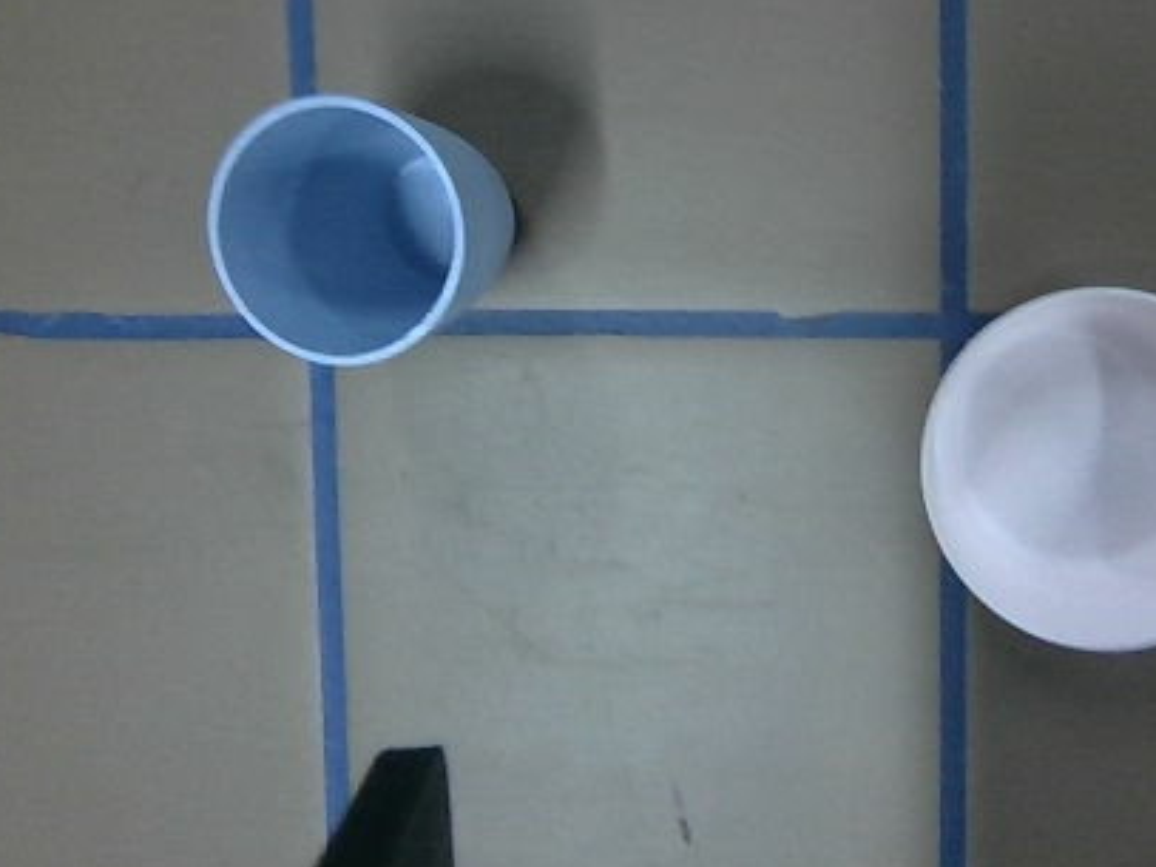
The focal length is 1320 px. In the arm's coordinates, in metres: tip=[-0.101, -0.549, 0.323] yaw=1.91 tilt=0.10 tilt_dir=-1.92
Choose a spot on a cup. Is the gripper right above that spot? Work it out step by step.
Cup: at (364, 220)
Spot straight below the gripper: (851, 405)
Offset right in the image ≈ -0.176 m
Offset up in the image ≈ 0.073 m
Image right, in the arm's axes = (cos(yaw), sin(yaw)) = (cos(1.91), sin(1.91)) = (-0.333, 0.943)
Image up, in the arm's axes = (-sin(yaw), cos(yaw)) = (-0.943, -0.333)
Move = offset right × image right + offset up × image up = -0.176 × (-0.333, 0.943) + 0.073 × (-0.943, -0.333) = (-0.010, -0.190) m
New position = tip + move = (-0.101, -0.549) + (-0.010, -0.190) = (-0.111, -0.739) m
Length of the move = √((-0.010)² + (-0.190)²) = 0.190 m
Lined up (within 0.02 m)? 0.190 ≥ 0.02, so no
